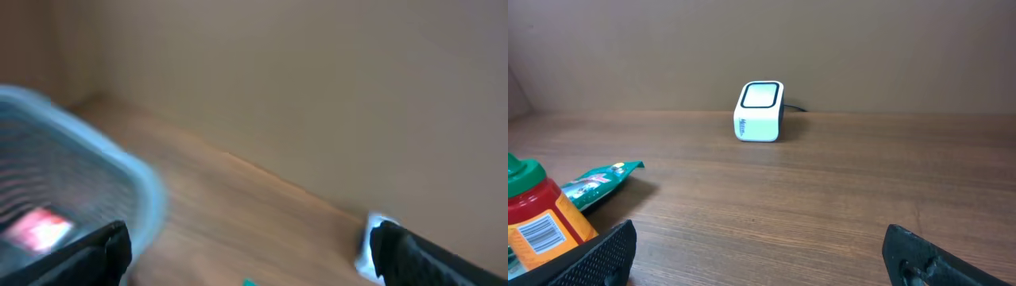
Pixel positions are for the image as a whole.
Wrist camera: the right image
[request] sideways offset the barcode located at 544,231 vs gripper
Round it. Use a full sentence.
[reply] The side-to-side move that centers the gripper on the barcode located at 544,231 is 20 cm left.
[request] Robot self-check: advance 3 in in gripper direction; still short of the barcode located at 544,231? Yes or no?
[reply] yes
